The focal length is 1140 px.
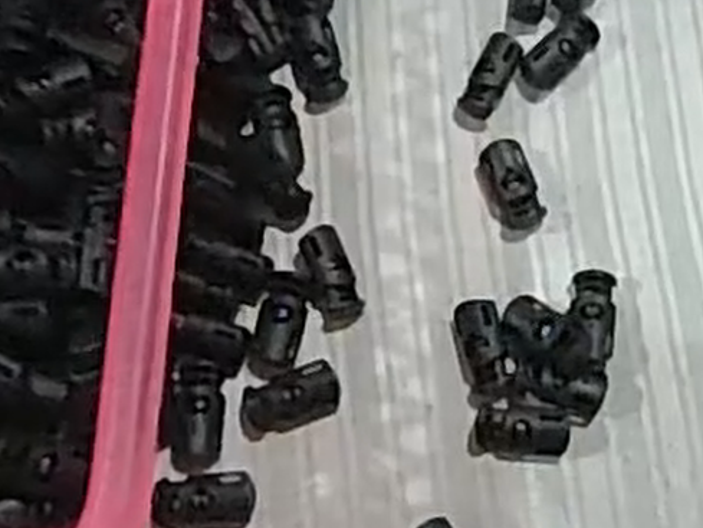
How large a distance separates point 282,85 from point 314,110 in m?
0.012

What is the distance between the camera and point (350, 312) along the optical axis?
0.344 meters

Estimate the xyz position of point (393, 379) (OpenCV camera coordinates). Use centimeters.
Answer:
(1.3, 3.4, 33.9)

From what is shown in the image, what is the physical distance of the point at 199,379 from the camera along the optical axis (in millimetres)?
337

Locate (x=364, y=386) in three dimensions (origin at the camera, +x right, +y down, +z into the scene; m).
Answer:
(0.004, 0.036, 0.340)

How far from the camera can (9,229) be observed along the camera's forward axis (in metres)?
0.303

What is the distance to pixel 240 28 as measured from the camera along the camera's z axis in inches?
13.63

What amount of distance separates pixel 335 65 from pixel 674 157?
0.110 meters

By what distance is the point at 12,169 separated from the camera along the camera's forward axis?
12.13 inches

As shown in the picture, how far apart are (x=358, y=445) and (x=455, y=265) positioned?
6.0 centimetres

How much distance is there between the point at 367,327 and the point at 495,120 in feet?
0.250

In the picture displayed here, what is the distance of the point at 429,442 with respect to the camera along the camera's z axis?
334mm

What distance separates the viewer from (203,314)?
336 mm

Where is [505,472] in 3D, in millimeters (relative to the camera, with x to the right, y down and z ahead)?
(44, 60, 330)

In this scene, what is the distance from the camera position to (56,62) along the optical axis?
321mm

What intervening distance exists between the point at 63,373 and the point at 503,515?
0.124m

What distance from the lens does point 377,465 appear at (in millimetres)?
334
